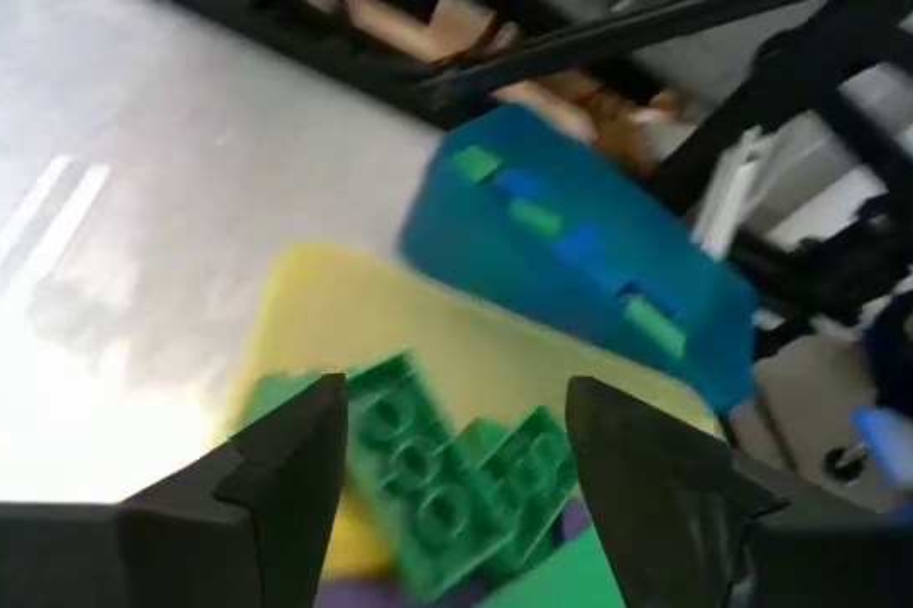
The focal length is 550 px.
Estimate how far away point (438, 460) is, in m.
0.16
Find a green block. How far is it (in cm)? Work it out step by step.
Position in the image: (420, 487)
Opposite edges: (366, 368), (465, 576)
Size in the image = sqrt((465 - 366)**2 + (576 - 368)**2) = 230 px
Actual size ~ 6.4 cm
Depth = focal length * actual size / size in the image = 550 * 6.4 / 230 = 15.3 cm
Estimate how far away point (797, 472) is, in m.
1.78
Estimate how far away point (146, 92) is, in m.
0.29
